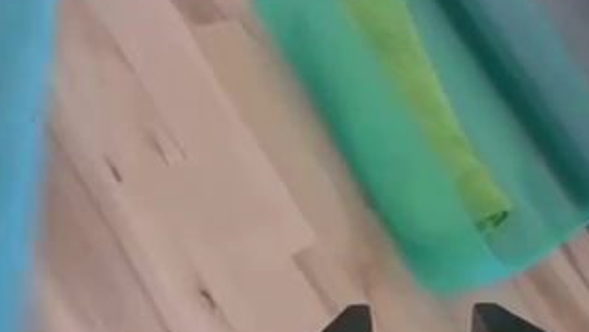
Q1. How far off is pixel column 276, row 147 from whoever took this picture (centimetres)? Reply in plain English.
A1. Pixel column 276, row 147 has a depth from the camera of 36 centimeters.

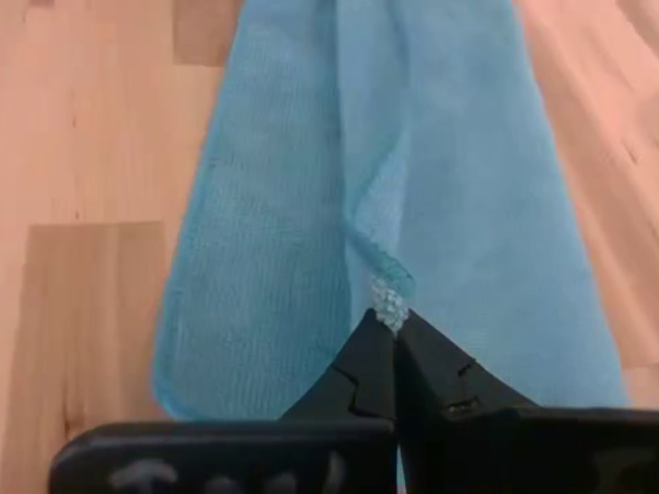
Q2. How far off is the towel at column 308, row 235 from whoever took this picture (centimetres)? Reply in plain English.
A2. The towel at column 308, row 235 has a depth from the camera of 15 centimeters.

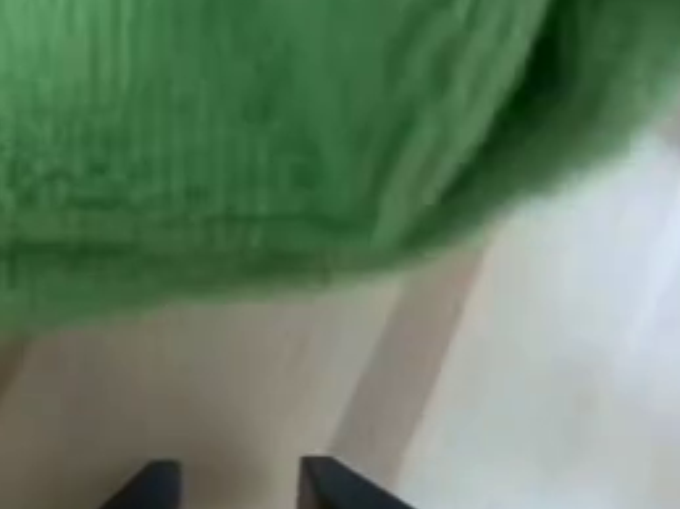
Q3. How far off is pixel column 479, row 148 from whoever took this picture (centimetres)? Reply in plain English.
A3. Pixel column 479, row 148 has a depth from the camera of 12 centimeters.

